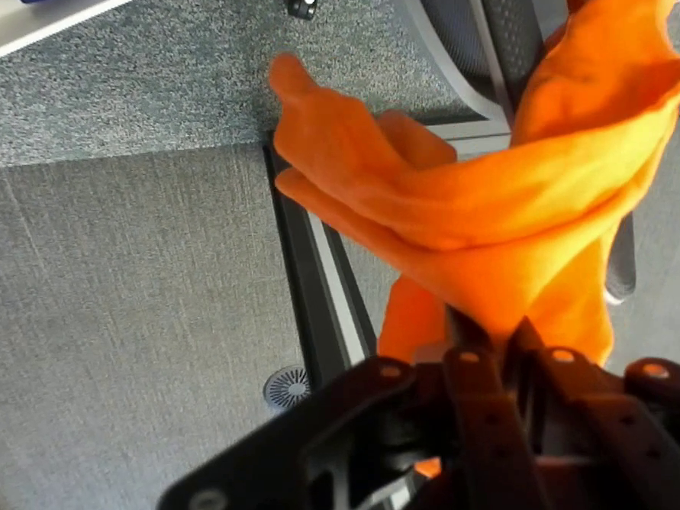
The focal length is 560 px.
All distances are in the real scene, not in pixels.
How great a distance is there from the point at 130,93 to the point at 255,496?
1410mm

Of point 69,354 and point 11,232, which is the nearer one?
point 11,232

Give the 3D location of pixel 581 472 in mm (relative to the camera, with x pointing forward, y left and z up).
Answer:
(91, -40, -36)

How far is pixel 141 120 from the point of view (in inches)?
54.56

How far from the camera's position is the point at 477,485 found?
0.256 feet

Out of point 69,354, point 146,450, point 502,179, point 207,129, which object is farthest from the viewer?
point 146,450

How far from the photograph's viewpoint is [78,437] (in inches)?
76.12

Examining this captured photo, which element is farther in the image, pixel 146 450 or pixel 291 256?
pixel 146 450

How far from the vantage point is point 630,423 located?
9.3cm

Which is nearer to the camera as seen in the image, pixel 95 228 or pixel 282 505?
pixel 282 505

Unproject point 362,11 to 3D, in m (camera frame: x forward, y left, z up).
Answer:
(1.319, -0.055, 0.574)

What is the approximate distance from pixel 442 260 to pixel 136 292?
162.2cm

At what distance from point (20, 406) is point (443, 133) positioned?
1529 mm

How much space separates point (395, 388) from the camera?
11.5 centimetres

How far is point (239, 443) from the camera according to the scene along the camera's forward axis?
99mm

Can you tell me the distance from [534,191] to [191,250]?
1528mm

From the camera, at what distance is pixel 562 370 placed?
0.120 meters

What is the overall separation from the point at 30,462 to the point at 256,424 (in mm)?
742

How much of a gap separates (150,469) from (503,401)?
88.53 inches

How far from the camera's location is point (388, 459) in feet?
0.396

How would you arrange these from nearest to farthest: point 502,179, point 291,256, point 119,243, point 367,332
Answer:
point 502,179
point 367,332
point 291,256
point 119,243

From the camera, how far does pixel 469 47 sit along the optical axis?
17.90 inches

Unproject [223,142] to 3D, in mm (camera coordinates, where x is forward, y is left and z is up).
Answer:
(1446, 292, 285)
